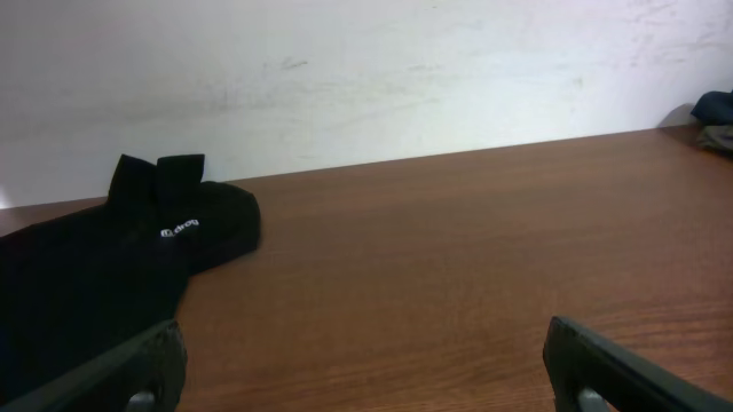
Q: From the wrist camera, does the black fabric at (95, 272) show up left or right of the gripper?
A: Left
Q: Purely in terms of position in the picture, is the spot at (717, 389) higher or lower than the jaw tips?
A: Lower
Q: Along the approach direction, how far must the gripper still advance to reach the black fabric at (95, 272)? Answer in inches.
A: 10.3 in
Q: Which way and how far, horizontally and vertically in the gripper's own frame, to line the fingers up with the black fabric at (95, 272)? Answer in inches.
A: 11.8 in left, 6.8 in down
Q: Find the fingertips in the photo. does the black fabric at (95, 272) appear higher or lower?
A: Higher
